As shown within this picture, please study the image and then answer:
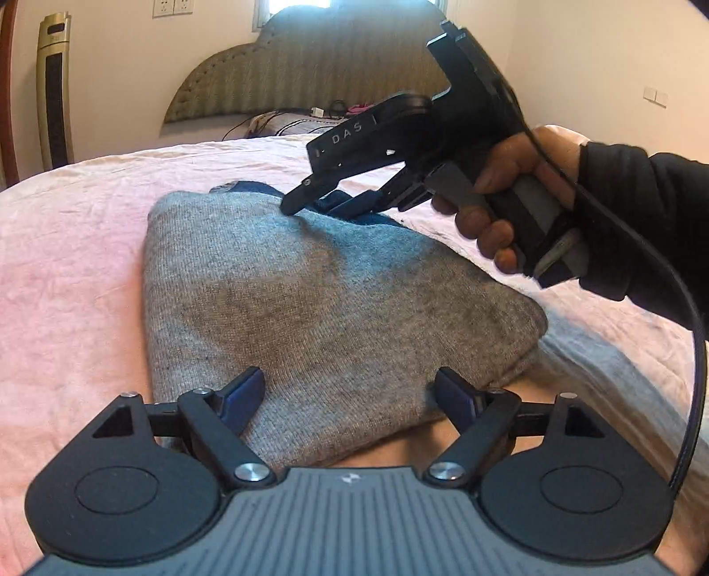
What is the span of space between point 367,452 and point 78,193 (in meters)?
0.51

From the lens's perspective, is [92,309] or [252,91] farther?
[252,91]

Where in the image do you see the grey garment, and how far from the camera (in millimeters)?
(311, 302), 172 millimeters

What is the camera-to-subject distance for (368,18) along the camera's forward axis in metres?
1.22

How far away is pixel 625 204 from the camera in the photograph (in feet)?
0.43

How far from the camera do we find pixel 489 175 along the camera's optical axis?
17.1 centimetres

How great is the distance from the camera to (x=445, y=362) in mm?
154

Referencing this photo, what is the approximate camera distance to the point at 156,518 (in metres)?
0.04

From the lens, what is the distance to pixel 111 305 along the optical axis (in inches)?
7.32

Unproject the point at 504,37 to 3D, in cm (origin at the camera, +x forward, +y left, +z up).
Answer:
(165.3, -111.3, 185.2)

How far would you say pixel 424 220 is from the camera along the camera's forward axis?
35.0 cm

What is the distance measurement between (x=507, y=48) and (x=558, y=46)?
406 millimetres

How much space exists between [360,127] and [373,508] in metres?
0.19

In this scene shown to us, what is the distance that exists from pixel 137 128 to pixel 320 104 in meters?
0.85

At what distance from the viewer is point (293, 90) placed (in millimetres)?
1292

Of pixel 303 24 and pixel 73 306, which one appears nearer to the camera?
pixel 73 306

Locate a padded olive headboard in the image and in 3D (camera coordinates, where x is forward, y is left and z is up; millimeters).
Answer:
[311,67], at (1264, 176, 1049)

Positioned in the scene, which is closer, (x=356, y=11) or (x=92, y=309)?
(x=92, y=309)

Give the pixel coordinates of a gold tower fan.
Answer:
(56, 89)

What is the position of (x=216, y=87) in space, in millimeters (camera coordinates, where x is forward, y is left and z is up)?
(1105, 556, 868)
